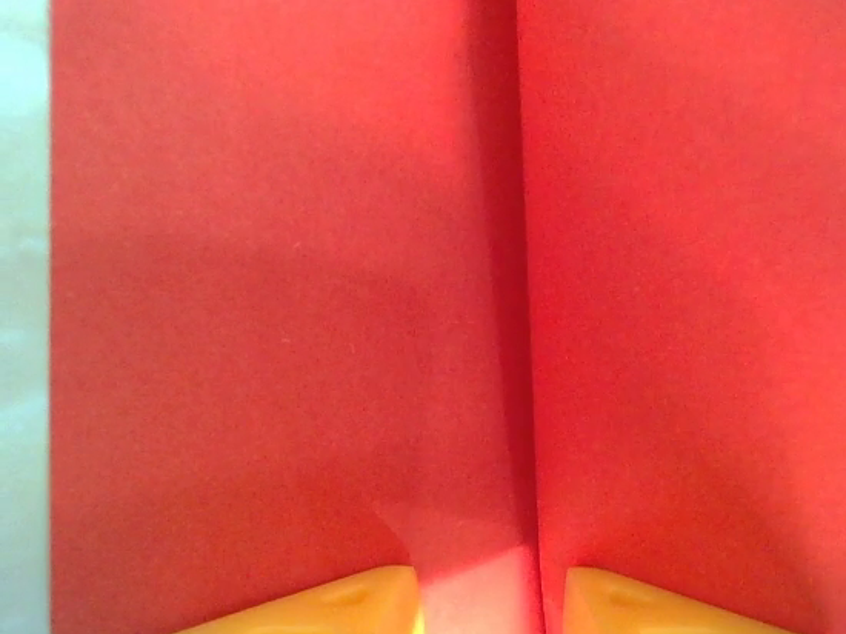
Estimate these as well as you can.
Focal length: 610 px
vertical offset, wrist-cam image, gripper line to the red sheet at pixel (x=293, y=360)
Up: 0.043 metres.
Whether the red sheet at pixel (x=293, y=360) is to the gripper's right. Write 1 for yes and 0 for no.
0
